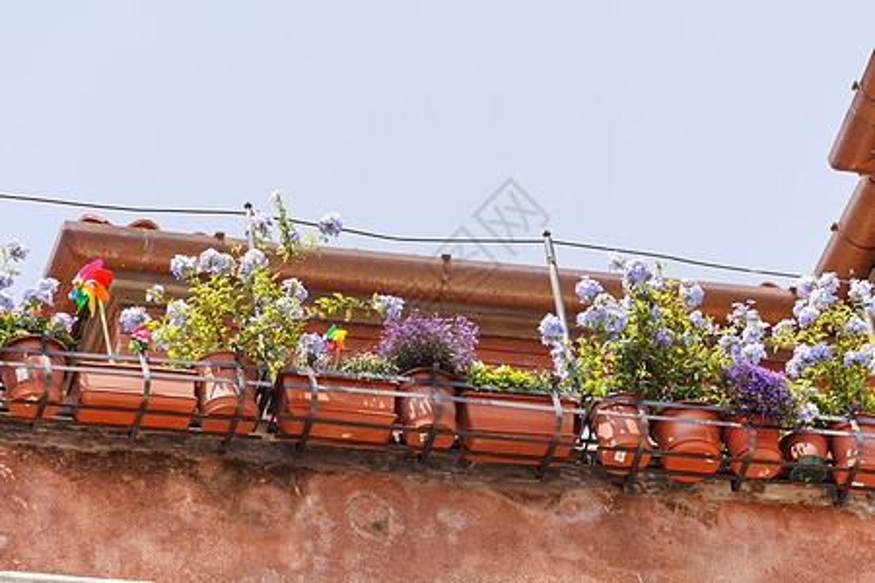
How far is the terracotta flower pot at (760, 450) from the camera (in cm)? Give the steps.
Endpoints: (753, 415), (753, 479)
Actual span ≈ 29.5 cm
Apparent span = 479 − 415 = 64 px
Focal length ≈ 2860 px
Distance from the camera = focal length × actual span / apparent span = 2860 × 29.5 / 64 = 1318.3 cm
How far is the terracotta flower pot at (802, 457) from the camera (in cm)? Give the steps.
Endpoints: (804, 432), (804, 482)
Actual span ≈ 23.6 cm
Apparent span = 482 − 432 = 50 px
Distance from the camera = focal length × actual span / apparent span = 2860 × 23.6 / 50 = 1349.9 cm
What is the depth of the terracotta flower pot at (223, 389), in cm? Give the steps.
Endpoints: (225, 350), (225, 433)
Actual span ≈ 36.5 cm
Apparent span = 433 − 350 = 83 px
Distance from the camera = focal length × actual span / apparent span = 2860 × 36.5 / 83 = 1257.7 cm
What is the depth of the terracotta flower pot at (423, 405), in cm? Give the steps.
Endpoints: (427, 367), (427, 448)
Actual span ≈ 36.1 cm
Apparent span = 448 − 367 = 81 px
Distance from the camera = focal length × actual span / apparent span = 2860 × 36.1 / 81 = 1274.6 cm
